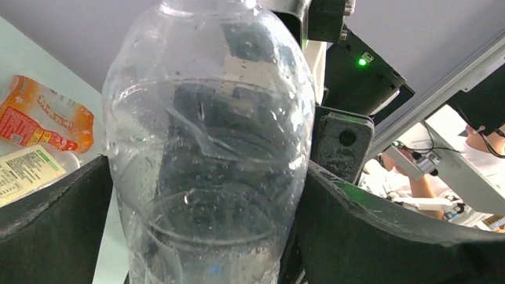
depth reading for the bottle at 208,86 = 81 mm.
